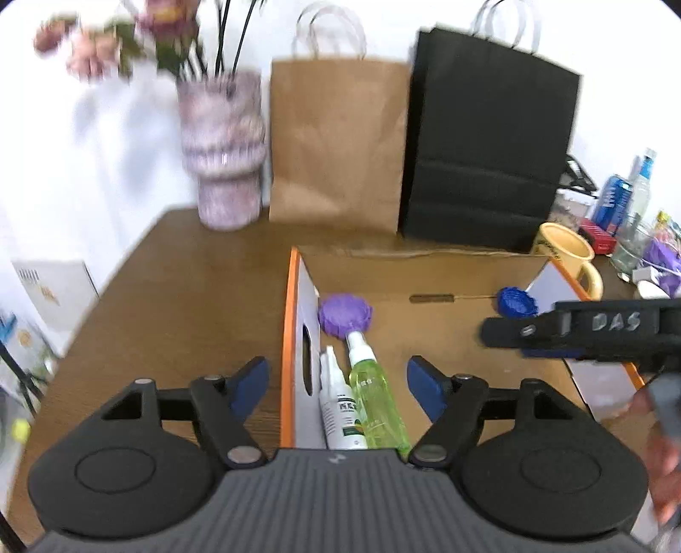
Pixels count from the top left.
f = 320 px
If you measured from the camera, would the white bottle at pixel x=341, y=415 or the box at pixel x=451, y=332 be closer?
the white bottle
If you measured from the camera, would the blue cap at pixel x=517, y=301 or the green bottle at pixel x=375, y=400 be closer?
the green bottle
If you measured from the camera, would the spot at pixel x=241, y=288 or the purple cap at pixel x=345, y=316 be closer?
the purple cap at pixel x=345, y=316
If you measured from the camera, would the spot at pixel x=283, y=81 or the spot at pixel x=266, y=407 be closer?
the spot at pixel x=266, y=407
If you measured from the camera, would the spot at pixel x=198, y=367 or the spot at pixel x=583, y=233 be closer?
the spot at pixel x=198, y=367
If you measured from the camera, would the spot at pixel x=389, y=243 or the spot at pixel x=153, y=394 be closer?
the spot at pixel x=153, y=394
